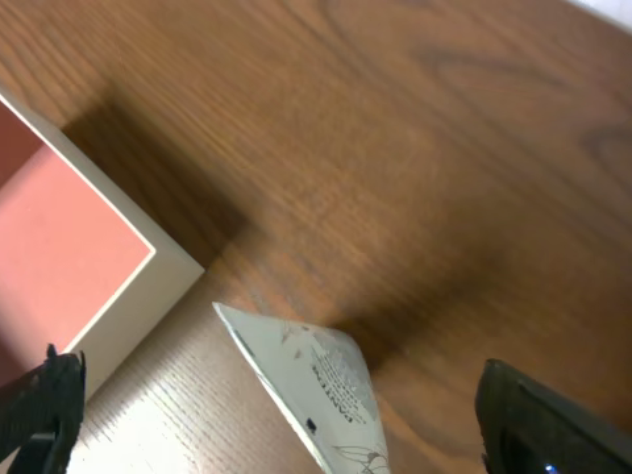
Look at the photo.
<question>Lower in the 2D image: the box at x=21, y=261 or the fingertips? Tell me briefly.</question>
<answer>In the 2D image, the fingertips appear lower than the box at x=21, y=261.</answer>
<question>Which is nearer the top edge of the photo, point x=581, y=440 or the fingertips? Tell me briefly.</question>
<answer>The fingertips are nearer the top of the photo than point x=581, y=440.</answer>
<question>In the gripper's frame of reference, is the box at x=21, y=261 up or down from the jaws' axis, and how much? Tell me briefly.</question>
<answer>Move 9.3 centimeters down.</answer>
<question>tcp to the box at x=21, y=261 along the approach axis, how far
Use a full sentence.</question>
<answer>The axial distance from the jaws to the box at x=21, y=261 is 23.5 centimeters.</answer>
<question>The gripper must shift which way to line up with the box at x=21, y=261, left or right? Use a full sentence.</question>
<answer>In this image, the box at x=21, y=261 sits on the gripper's left.</answer>
